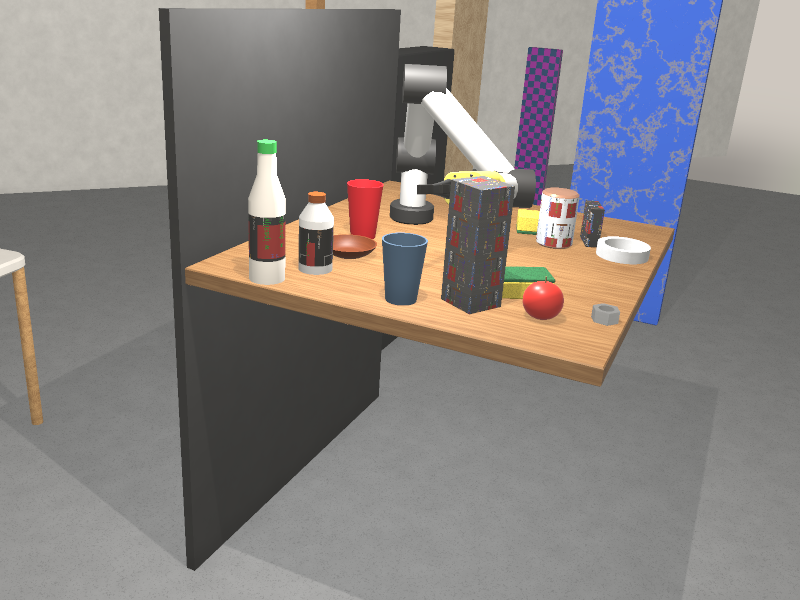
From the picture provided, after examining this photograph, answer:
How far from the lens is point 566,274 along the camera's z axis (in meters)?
1.44

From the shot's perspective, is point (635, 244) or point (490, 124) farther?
point (490, 124)

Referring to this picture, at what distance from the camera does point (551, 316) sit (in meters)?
1.21

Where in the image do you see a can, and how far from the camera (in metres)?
(557, 218), 1.550 metres

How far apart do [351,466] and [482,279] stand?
89.1 cm

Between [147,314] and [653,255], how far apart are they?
1.81 metres

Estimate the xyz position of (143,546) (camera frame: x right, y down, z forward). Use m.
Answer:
(-0.535, 0.514, 1.634)

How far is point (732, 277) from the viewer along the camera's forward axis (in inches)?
137.62

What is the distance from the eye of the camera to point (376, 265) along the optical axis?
1419 mm

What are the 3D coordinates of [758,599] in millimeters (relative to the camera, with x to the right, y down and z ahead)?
(732, 611, 1599)

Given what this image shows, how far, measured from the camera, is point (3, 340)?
8.131 ft

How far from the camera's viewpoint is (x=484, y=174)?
135.0 centimetres

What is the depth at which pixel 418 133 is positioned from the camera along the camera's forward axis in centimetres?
157.5

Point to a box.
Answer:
(477, 243)

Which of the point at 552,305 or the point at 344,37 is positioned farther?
the point at 344,37

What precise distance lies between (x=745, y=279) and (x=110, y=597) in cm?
295.5

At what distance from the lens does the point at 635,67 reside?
8.745ft

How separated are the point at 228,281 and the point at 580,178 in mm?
1862
